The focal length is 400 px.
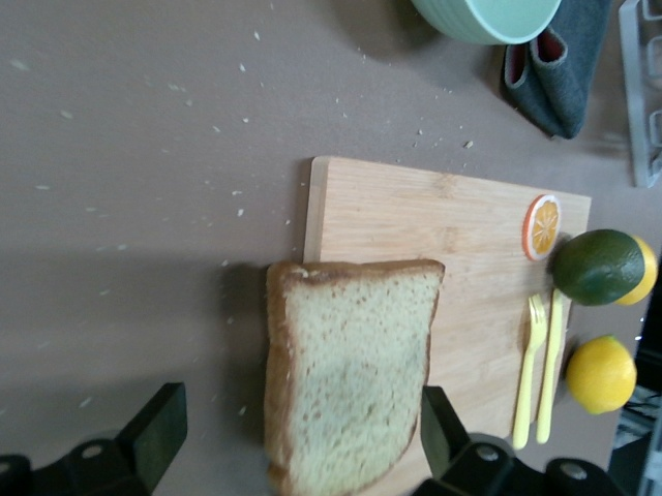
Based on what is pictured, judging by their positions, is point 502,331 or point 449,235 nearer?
point 449,235

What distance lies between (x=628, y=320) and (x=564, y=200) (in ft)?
1.085

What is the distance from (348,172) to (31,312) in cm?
15.8

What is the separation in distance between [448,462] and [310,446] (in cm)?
11.9

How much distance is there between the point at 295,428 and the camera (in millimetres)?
206

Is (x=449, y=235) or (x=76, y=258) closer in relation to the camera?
(x=76, y=258)

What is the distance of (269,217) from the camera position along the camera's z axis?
0.700ft

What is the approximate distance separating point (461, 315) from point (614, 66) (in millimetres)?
332

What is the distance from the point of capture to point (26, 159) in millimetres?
149

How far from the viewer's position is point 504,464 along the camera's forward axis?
0.327 feet

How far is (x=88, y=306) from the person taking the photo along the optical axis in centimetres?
17.0

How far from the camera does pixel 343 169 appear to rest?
0.712ft

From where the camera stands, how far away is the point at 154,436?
12.3 centimetres

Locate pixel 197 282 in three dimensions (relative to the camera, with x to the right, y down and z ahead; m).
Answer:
(-0.067, 0.016, 0.197)

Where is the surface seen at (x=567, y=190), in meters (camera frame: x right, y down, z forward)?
(0.236, -0.060, 0.400)

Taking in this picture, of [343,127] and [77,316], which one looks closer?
[77,316]

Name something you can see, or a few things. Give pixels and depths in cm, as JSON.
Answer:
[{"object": "crumbs", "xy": [240, 213], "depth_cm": 20.3}]

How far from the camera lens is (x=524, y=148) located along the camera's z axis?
34.2cm
